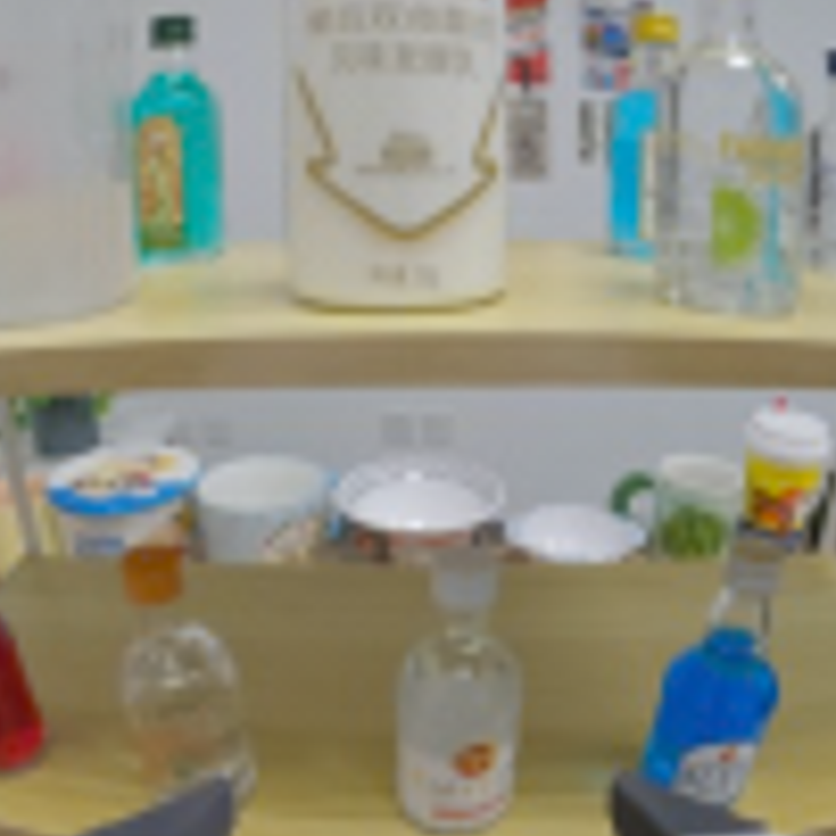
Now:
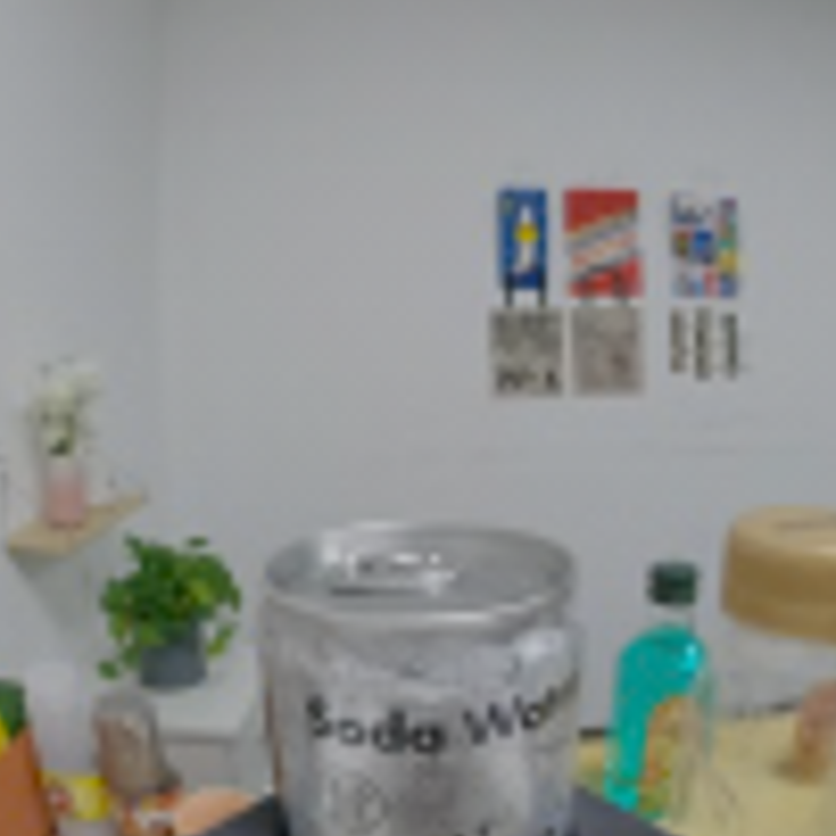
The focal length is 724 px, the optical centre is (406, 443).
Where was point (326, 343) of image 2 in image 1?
[232, 133]
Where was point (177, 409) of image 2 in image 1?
hidden
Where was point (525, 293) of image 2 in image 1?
hidden
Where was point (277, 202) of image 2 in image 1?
[187, 4]
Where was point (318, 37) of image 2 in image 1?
out of view
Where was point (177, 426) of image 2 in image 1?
hidden
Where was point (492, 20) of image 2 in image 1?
out of view
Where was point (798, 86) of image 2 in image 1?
out of view
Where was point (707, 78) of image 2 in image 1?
out of view
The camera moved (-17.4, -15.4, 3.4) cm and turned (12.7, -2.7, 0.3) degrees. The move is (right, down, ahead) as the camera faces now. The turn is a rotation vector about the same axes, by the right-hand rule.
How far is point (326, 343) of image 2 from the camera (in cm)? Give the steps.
Same point in image 1: (232, 133)
Lens distortion: too large to triangulate
Estimated depth ≈ 194.2 cm
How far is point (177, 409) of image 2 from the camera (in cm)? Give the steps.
Same point in image 1: hidden, so can't triangulate
Estimated depth ≈ 199.8 cm
